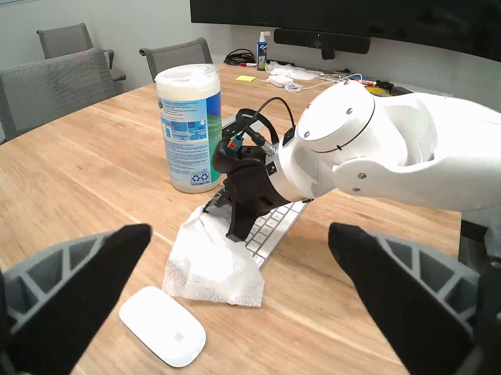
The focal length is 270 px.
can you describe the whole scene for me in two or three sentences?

a white robot arm with a black gripper is holding a white wipe over a keyboard on a wooden table. a white mouse and a tub with a blue and green label are nearby, and two black gripper fingers show at the edges of the view. behind them are grey chairs, some cables, a spray bottle and a big dark screen on the wall.

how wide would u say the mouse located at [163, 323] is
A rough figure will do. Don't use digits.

fifty-seven millimetres

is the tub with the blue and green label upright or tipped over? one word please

upright

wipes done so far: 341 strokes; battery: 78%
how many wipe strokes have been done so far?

341 strokes

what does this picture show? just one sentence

a robot arm is using a white wipe on a keyboard on a wooden table in what looks like a meeting room.

